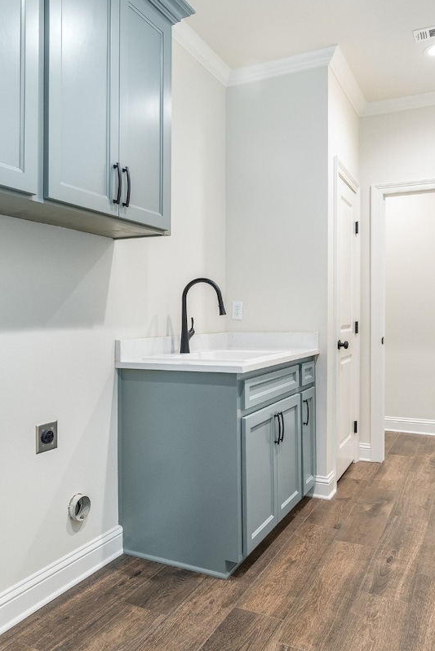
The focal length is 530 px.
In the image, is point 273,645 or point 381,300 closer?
point 273,645

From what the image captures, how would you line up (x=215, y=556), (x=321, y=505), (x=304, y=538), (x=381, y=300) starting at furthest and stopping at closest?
(x=381, y=300), (x=321, y=505), (x=304, y=538), (x=215, y=556)

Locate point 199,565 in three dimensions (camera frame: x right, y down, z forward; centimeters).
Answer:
(-8, 99, 221)

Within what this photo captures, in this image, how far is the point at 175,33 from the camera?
9.06 feet

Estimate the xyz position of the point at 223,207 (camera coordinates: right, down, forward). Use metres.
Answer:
(0.04, -0.77, 3.42)

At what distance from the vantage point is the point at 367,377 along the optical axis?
4.01 meters

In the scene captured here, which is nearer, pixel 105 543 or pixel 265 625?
pixel 265 625

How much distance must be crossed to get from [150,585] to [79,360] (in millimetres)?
926

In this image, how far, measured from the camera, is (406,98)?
12.7 feet

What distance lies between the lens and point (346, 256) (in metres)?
3.65

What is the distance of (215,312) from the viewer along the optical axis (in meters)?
3.30

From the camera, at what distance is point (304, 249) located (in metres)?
3.21

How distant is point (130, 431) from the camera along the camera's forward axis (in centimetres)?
236

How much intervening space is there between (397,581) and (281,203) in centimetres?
213

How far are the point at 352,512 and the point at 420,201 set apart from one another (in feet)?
10.1

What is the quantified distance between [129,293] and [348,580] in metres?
1.53

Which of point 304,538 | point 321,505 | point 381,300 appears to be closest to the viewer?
point 304,538

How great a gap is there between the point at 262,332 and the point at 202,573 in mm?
1531

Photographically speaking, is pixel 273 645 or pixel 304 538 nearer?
pixel 273 645

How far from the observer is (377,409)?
13.1ft

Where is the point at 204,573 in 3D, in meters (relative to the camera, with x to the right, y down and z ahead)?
(-0.05, 1.02, 2.20)

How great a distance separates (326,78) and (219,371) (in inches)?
79.1

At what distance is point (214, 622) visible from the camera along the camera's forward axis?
6.04 ft
